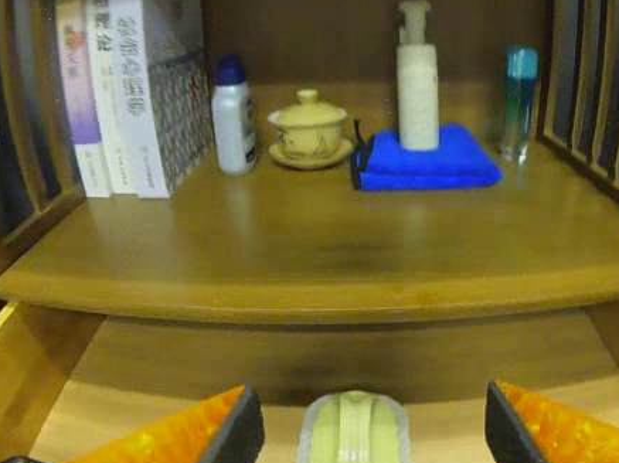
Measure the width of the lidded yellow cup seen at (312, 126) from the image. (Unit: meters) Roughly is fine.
0.08m
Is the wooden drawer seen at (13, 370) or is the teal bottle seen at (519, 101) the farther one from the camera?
the teal bottle
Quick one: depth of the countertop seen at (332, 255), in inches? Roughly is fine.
13in
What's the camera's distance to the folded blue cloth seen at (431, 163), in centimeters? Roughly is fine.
44cm
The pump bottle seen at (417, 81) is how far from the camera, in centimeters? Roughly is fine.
47cm
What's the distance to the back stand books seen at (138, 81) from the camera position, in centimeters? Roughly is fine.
36cm
